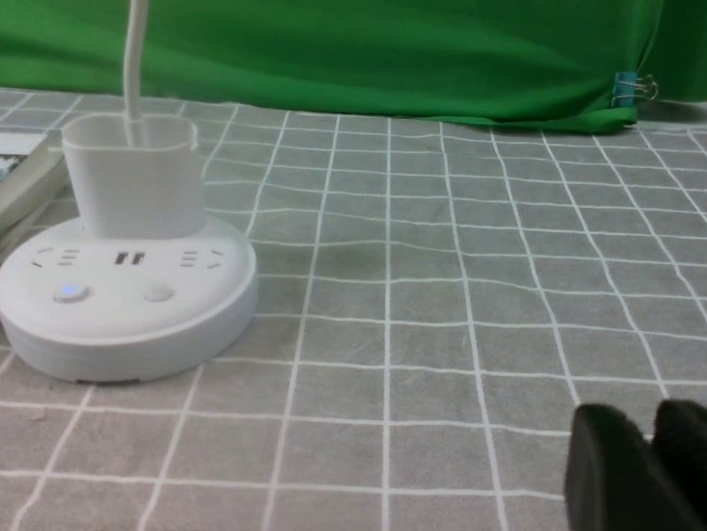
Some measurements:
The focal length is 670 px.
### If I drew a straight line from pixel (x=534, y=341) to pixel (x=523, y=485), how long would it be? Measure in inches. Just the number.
4.2

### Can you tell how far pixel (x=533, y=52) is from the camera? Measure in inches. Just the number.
25.2

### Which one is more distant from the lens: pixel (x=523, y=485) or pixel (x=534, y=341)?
pixel (x=534, y=341)

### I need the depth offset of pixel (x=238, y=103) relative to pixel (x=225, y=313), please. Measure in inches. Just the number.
12.4

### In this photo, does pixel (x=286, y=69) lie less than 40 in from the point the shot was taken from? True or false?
True.

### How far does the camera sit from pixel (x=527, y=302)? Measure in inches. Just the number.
16.5

